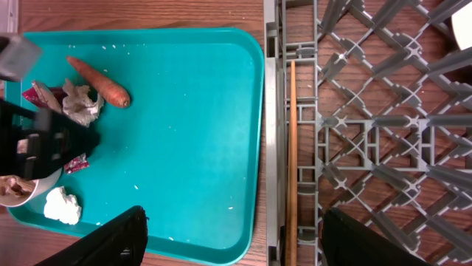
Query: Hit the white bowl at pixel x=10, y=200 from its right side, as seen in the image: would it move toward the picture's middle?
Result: no
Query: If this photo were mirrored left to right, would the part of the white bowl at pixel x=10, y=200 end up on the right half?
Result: yes
